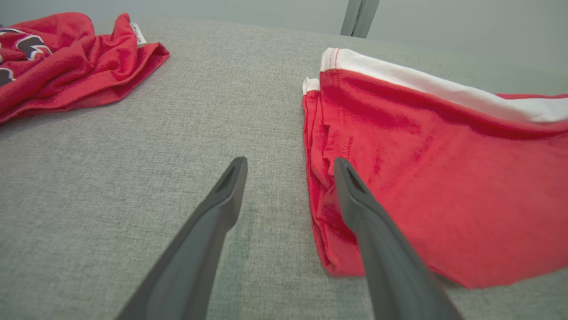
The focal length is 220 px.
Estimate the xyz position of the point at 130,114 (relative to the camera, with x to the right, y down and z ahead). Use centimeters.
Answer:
(-11.8, -3.0, 16.3)

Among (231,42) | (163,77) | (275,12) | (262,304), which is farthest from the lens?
(275,12)

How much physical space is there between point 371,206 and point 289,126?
105 mm

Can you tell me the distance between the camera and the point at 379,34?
0.585m

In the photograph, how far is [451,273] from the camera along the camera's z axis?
0.362 feet

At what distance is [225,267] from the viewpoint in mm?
109

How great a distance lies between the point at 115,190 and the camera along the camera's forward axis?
12.7 centimetres

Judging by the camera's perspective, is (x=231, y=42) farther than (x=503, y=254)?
Yes

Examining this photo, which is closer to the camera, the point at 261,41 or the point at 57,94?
the point at 57,94

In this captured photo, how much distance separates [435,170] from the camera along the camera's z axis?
0.144 meters

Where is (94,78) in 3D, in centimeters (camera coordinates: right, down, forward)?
(-14.5, -5.7, 15.9)

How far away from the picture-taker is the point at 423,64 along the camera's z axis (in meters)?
0.265

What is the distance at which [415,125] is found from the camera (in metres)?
0.157

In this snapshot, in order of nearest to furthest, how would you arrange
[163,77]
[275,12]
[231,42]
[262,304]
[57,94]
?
1. [262,304]
2. [57,94]
3. [163,77]
4. [231,42]
5. [275,12]

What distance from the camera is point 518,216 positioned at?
13.2 centimetres

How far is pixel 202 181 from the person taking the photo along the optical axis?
0.443 feet

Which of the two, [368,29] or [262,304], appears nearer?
[262,304]

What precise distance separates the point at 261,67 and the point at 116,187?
0.161 meters

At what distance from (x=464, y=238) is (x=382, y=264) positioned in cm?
9.8

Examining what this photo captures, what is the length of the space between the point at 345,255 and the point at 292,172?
2.29 inches

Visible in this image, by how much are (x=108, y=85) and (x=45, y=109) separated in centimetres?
4.8

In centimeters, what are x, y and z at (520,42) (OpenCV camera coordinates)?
(67.9, -31.9, 57.8)

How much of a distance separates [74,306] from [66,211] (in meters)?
0.052
